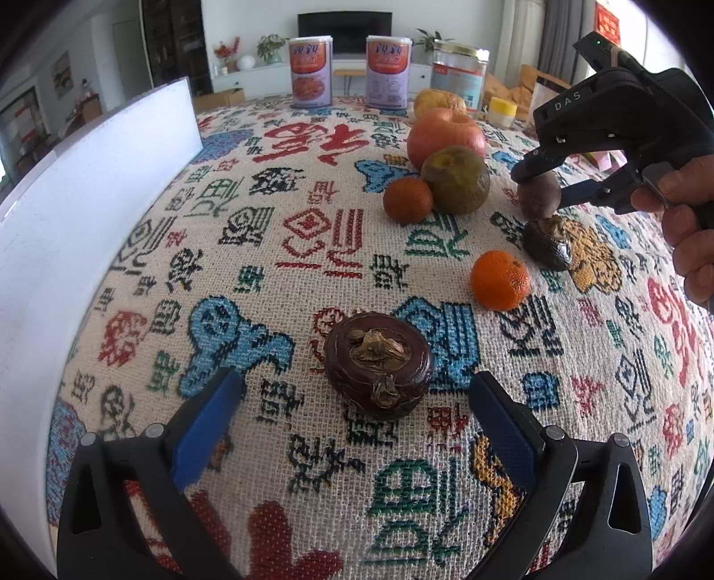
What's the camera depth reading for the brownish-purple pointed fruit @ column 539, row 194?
The brownish-purple pointed fruit @ column 539, row 194 sits about 0.166 m away.
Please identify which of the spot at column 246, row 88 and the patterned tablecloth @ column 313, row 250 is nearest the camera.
The patterned tablecloth @ column 313, row 250.
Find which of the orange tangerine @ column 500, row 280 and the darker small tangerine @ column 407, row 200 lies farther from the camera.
Looks like the darker small tangerine.
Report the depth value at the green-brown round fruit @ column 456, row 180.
The depth is 0.154 m.
